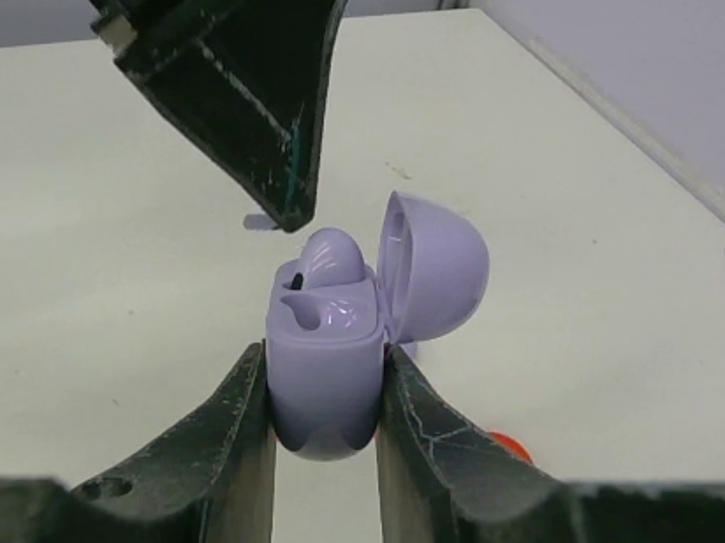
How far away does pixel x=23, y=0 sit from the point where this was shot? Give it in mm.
Estimated at 654 mm.
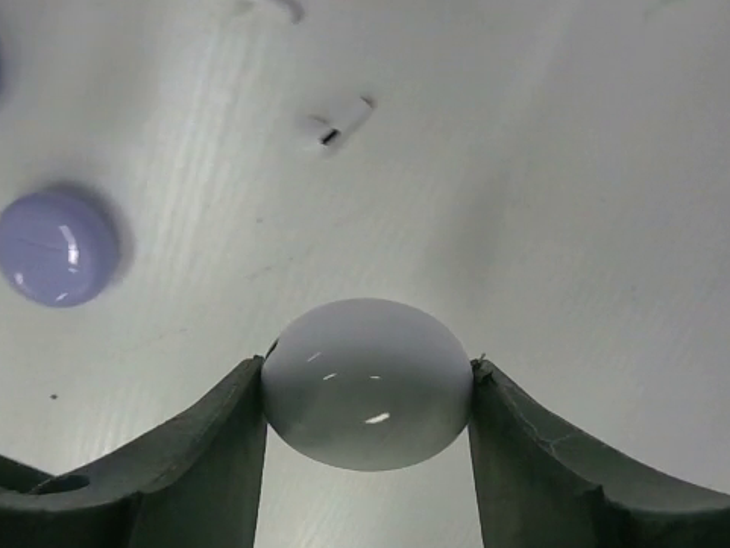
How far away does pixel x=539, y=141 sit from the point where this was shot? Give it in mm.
Estimated at 230 mm.
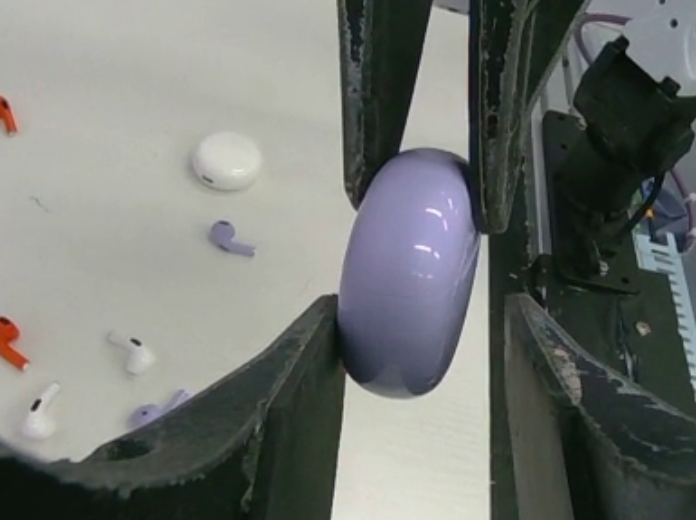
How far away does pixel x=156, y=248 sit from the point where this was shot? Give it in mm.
Estimated at 474 mm.
